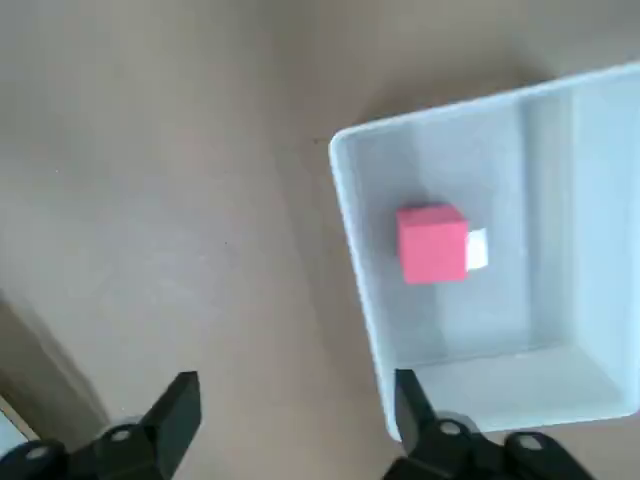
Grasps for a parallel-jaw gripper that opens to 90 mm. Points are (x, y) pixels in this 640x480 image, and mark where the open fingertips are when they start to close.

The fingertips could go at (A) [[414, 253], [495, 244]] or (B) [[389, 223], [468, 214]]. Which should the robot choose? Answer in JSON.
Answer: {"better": "B", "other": "finger_hits_object"}

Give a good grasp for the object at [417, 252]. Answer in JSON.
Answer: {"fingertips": [[388, 246], [470, 238]]}

